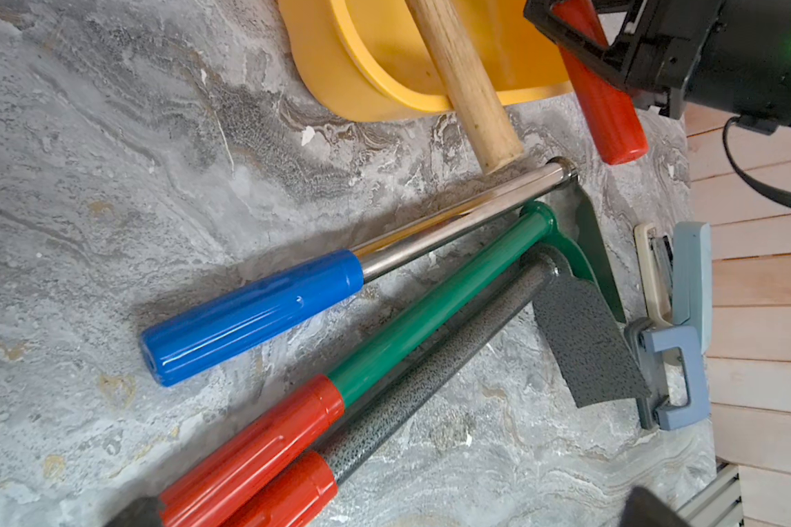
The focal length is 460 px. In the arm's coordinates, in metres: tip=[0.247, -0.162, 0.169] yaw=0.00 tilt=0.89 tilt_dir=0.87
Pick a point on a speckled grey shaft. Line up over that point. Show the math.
Speckled grey shaft: at (349, 446)
Where the gripper would land: (178, 411)
Offset right in the image ≈ 0.080 m
Offset up in the image ≈ -0.022 m
Image right, in the arm's axes = (cos(yaw), sin(yaw)) = (cos(0.00), sin(0.00)) = (1.000, 0.000)
Image up, in the arm's axes = (-sin(yaw), cos(yaw)) = (0.000, 1.000)
Move = offset right * image right + offset up * image up = 0.080 * (1.000, 0.000) + (-0.022) * (0.000, 1.000) = (0.080, -0.022) m
New position = tip + move = (0.247, -0.162) + (0.080, -0.022) = (0.327, -0.184) m
Length of the move = sqrt(0.080^2 + (-0.022)^2) = 0.083 m
Lined up before the move (within 0.02 m)? 0.083 >= 0.02, so no
